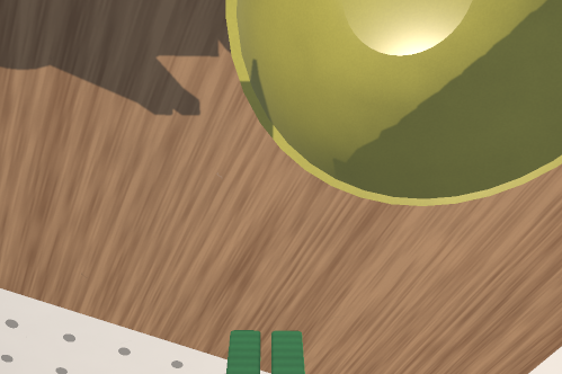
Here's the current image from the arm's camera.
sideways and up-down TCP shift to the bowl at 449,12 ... 7.1 centimeters to the right and 7.4 centimeters up
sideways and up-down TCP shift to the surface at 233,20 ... 0.9 centimeters to the left and 8.0 centimeters up
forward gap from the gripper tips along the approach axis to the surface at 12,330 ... 9.8 centimeters
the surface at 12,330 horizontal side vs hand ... left
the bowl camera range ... 16.5 centimeters
